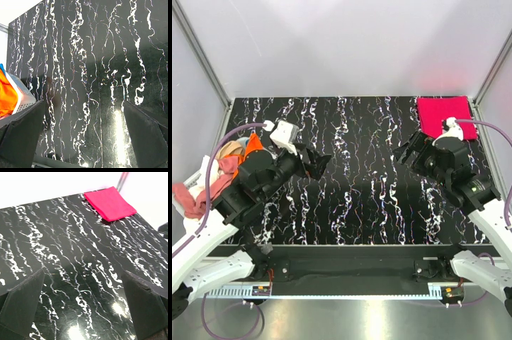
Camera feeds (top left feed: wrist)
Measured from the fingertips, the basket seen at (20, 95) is 414 millimeters away.
